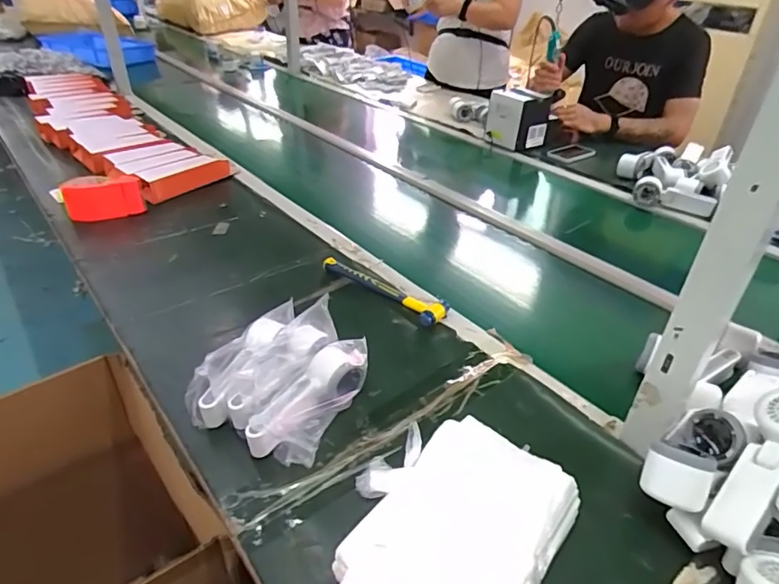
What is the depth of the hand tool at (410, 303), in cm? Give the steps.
Edges: (323, 266), (446, 316)
True size parallel to the image plane ~ 22.1 cm
Size in pixels = sqrt((446 - 323)**2 + (316 - 266)**2) = 133 px
Focal length ~ 510 px
Distance from the camera = focal length * true size / size in pixels = 510 * 22.1 / 133 = 84.7 cm
